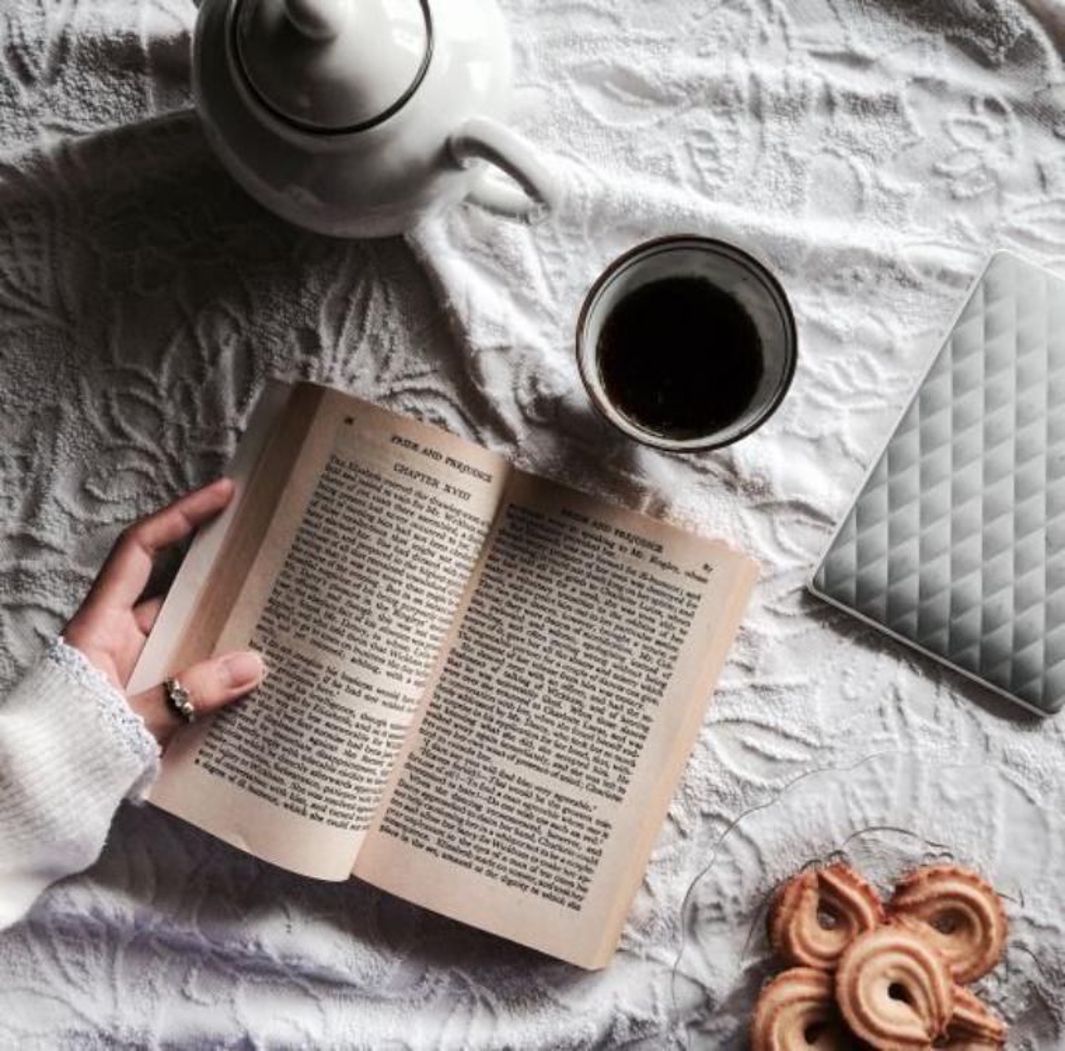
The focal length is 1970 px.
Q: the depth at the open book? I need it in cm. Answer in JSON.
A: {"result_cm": 79.5}
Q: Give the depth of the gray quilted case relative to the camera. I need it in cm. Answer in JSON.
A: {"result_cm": 79.9}
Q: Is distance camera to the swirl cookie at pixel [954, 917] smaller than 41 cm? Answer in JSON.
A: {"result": false}
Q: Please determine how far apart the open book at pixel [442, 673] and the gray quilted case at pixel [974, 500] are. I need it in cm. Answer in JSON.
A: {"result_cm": 22.6}
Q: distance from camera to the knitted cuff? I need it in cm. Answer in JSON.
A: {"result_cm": 76.1}
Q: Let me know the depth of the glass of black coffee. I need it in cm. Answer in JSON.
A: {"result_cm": 76.9}
